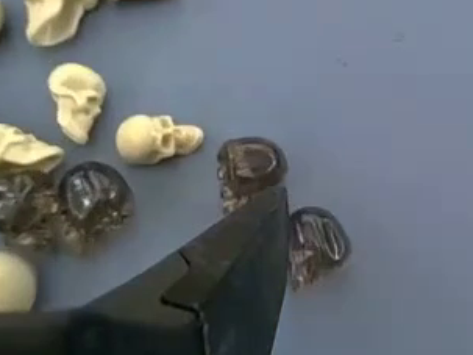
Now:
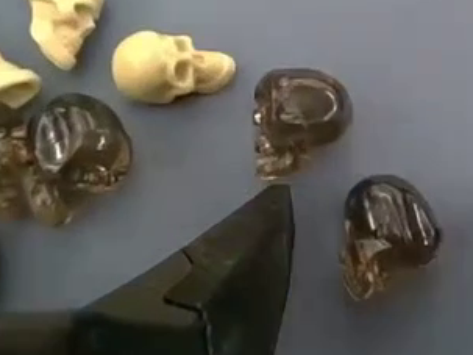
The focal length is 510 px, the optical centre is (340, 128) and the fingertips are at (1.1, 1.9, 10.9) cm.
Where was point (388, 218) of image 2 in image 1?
[312, 235]
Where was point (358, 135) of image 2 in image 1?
[291, 180]
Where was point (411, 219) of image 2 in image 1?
[327, 236]
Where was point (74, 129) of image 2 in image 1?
[94, 186]
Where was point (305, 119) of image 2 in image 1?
[253, 173]
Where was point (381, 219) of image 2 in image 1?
[307, 237]
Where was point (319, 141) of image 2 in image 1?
[264, 187]
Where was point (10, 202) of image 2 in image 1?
[47, 241]
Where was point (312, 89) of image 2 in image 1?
[257, 151]
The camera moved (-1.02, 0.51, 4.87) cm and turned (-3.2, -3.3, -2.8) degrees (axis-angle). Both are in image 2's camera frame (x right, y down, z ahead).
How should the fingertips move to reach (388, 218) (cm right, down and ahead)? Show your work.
Match in image 1: (312, 235)
Lens distortion: small
Without the rotation = (312, 235) rotated by (3.2, 3.3, 2.8) degrees = (337, 205)
Shift in x = 337 - 388 = -51 px
Pixels from centre = 337 - 340 = -3 px
Depth = (focal length × move right - pixels from centre × move ahead) / shift = (510 × (-1.02) - (-3) × 4.87) / (-51) = (-520.2 - (-14.61)) / (-51) = -505.59 / (-51) = 9.9 cm
Right of the camera = (x - centre x) × depth / focal length = (388 - 340) × 9.9 / 510 = 0.9 cm
Down from the camera = (y - centre y) × depth / focal length = (218 - 128) × 9.9 / 510 = 1.7 cm
Offset = (right, down, depth) - fingertips = (0.9, 1.7, 9.9) - (1.1, 1.9, 10.9) = (-0.2, -0.2, -1.0) cm
Is that point where the fingertips would close? yes
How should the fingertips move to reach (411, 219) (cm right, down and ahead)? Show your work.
Match in image 1: (327, 236)
Lens distortion: small
Without the rotation = (327, 236) rotated by (3.2, 3.3, 2.8) degrees = (352, 207)
Shift in x = 352 - 411 = -59 px
Pixels from centre = 352 - 340 = 12 px
Depth = (focal length × move right - pixels from centre × move ahead) / shift = (510 × (-1.02) - 12 × 4.87) / (-59) = (-520.2 - 58.44) / (-59) = -578.64 / (-59) = 9.8 cm
Right of the camera = (x - centre x) × depth / focal length = (411 - 340) × 9.8 / 510 = 1.4 cm
Down from the camera = (y - centre y) × depth / focal length = (219 - 128) × 9.8 / 510 = 1.7 cm
Offset = (right, down, depth) - fingertips = (1.4, 1.7, 9.8) - (1.1, 1.9, 10.9) = (0.3, -0.2, -1.1) cm
Is that point where the fingertips would close? yes
